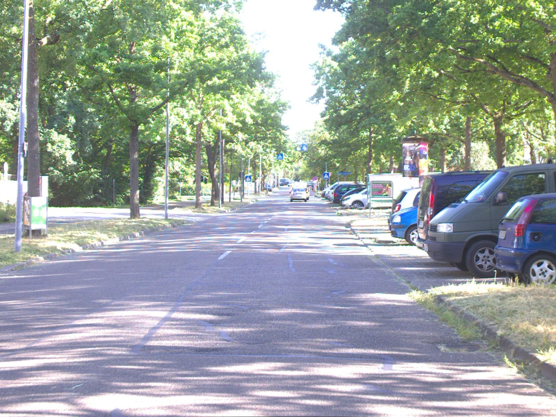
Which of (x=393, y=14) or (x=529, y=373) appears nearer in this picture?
(x=529, y=373)

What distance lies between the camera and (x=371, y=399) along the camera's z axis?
8867mm

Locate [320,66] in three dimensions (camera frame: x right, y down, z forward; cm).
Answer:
(287, -947, 7992)

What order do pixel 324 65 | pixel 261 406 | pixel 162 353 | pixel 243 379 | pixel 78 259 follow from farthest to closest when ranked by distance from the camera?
pixel 324 65 > pixel 78 259 > pixel 162 353 > pixel 243 379 > pixel 261 406

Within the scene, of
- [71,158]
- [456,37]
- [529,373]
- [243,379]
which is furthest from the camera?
[71,158]

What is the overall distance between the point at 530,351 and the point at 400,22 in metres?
28.3

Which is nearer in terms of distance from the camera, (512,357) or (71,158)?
(512,357)

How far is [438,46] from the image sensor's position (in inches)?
1645

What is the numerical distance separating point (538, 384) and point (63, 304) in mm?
8388

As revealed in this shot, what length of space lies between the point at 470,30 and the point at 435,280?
2183cm

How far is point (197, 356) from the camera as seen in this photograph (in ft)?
36.1

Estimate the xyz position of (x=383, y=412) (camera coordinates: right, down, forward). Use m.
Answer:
(0.74, 1.43, 8.39)

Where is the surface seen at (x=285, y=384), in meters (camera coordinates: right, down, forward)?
(0.06, 1.38, 9.39)

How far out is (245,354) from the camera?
1116cm

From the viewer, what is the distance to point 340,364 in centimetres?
1062

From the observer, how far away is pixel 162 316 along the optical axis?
14504mm

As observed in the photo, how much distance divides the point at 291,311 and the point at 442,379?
5275 millimetres

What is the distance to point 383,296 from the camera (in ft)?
56.9

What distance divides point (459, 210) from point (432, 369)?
33.9 ft

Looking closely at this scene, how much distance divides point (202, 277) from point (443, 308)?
22.1 ft

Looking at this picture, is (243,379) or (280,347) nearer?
(243,379)

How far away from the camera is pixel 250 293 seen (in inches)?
691

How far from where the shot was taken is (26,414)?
814 centimetres
